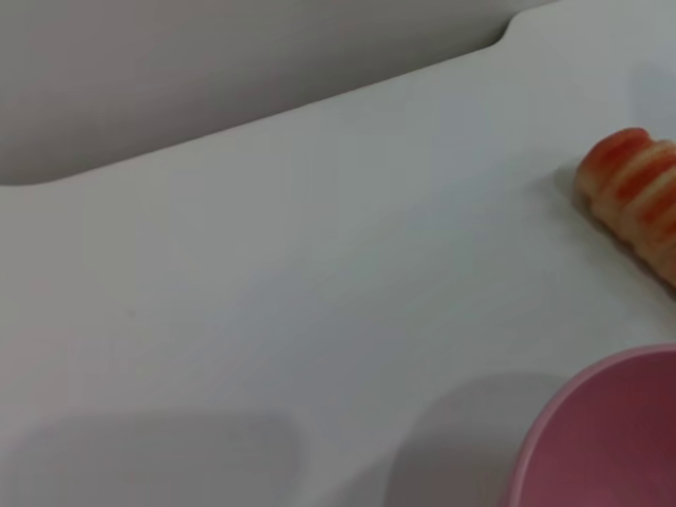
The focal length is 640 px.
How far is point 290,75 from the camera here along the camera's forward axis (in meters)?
0.394

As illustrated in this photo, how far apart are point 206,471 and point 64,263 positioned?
0.116 m

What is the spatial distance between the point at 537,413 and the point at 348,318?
0.092 m

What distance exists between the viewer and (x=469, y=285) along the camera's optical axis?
318 millimetres

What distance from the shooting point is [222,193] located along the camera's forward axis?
1.084 feet

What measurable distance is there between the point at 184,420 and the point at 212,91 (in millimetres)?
195

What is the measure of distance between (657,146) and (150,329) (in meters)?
0.271

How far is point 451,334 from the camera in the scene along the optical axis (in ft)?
0.978

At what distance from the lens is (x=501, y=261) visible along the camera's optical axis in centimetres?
33.1

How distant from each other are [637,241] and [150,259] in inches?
9.65

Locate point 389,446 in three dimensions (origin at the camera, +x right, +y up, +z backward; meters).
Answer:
(0.023, -0.077, -0.260)

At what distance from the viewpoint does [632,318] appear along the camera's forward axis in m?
0.321

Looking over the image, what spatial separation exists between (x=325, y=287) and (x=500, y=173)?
0.137 meters

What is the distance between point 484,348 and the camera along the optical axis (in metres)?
0.296

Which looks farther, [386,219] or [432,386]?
[386,219]

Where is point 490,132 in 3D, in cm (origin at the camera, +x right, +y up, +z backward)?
(9.8, 7.6, -39.5)

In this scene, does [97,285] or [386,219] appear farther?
[386,219]

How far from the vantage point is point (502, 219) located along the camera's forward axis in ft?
1.150

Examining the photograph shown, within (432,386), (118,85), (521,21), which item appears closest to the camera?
(432,386)

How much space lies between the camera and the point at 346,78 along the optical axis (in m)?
0.427

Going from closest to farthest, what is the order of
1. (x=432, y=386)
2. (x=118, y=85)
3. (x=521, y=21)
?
(x=432, y=386) → (x=118, y=85) → (x=521, y=21)

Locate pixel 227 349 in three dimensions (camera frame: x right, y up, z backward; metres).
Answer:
(-0.044, -0.040, -0.275)

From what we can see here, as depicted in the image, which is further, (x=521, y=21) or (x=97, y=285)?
(x=521, y=21)
